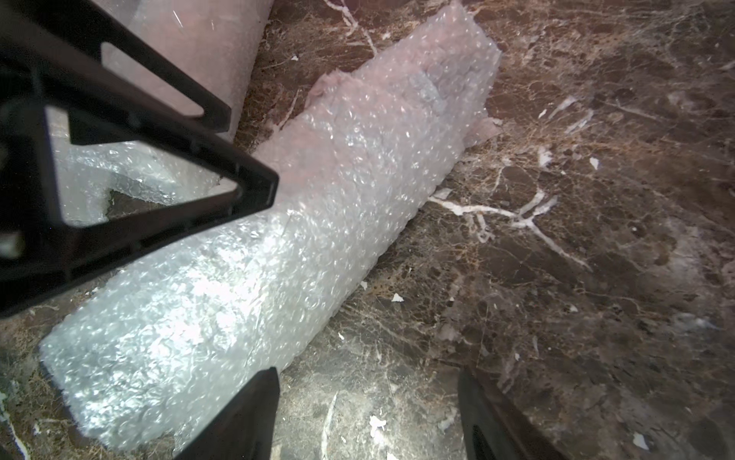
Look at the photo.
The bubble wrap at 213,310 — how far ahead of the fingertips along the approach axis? About 2.9 cm
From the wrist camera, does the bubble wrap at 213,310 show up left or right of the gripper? Left
